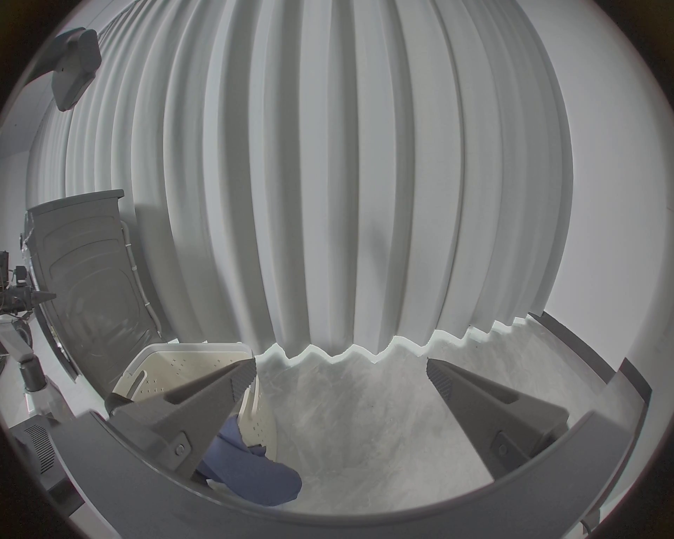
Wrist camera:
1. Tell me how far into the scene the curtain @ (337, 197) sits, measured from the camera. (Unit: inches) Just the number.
22.6
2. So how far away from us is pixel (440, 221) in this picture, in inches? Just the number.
24.7
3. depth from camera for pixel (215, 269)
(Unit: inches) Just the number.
28.1
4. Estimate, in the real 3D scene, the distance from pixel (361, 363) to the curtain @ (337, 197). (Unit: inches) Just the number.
28.0
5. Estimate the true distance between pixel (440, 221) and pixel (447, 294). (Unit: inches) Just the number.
14.7
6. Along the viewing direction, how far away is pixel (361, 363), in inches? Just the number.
31.0
